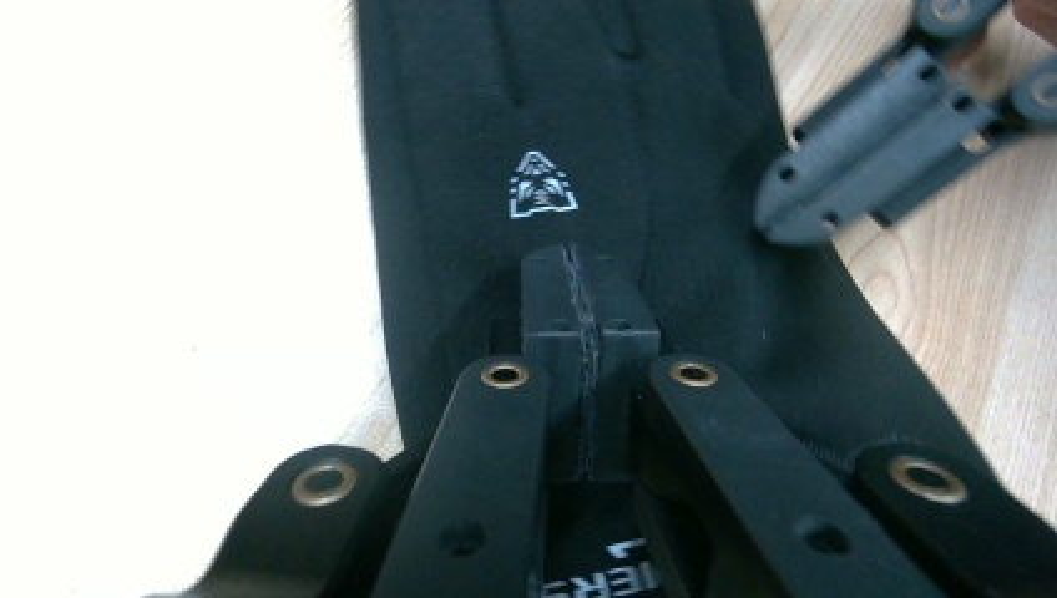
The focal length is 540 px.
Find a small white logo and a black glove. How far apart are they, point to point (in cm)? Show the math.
Small white logo: pixel (542, 188), depth ≈ 11.6 cm
Black glove: pixel (599, 123), depth ≈ 12.9 cm
Difference across the image ≈ 2.3 cm
Depth difference = 12.9 − 11.6 = 1.3 cm
Distance = √(difference across the image² + depth difference²) = √(2.3² + 1.3²) = 2.6 cm
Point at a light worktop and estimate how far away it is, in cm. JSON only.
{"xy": [985, 325], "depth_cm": 14.4}
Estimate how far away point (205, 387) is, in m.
0.102
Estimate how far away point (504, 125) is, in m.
0.120
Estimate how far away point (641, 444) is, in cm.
8.3
